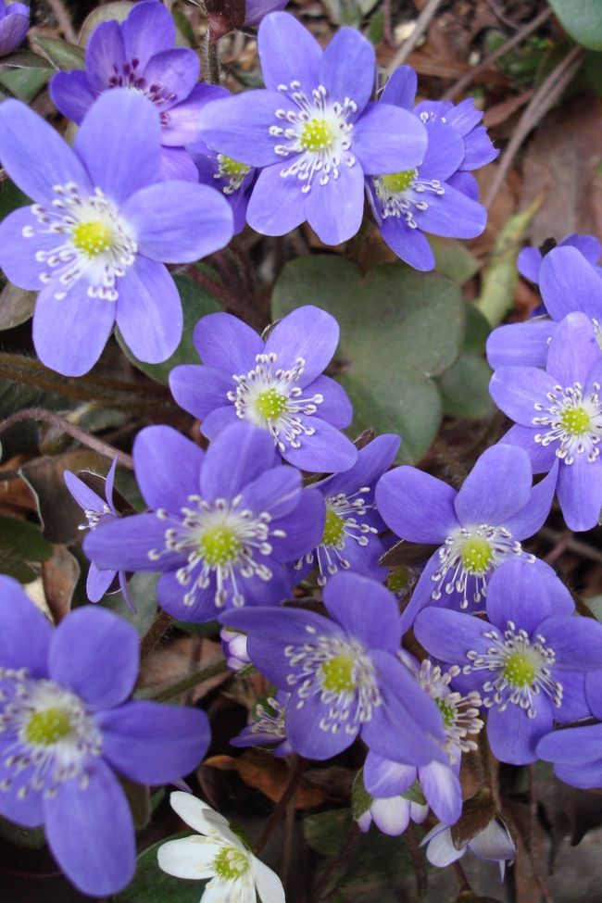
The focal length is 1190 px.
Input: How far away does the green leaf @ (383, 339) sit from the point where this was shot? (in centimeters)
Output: 18.5 centimetres.
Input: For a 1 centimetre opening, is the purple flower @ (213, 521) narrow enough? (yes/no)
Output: No.
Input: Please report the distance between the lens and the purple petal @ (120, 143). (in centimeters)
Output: 13.2 centimetres.
